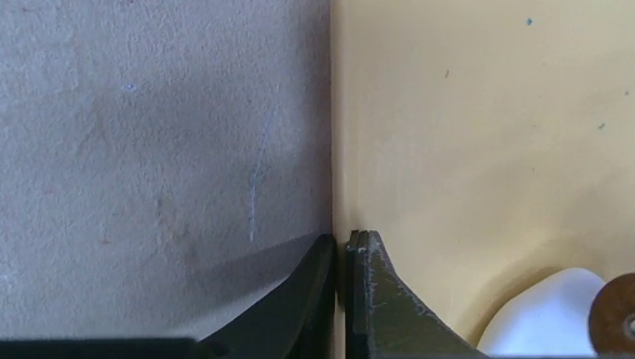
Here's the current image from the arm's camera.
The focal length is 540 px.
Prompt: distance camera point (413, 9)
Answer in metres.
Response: Roughly 0.135 m.

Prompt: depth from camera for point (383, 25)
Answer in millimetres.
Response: 134 mm, roughly.

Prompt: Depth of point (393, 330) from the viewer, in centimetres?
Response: Approximately 8.4 cm.

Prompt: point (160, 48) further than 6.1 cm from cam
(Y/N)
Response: Y.

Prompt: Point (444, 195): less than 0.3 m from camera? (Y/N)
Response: Y.

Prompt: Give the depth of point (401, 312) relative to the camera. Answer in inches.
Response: Depth: 3.6 in.

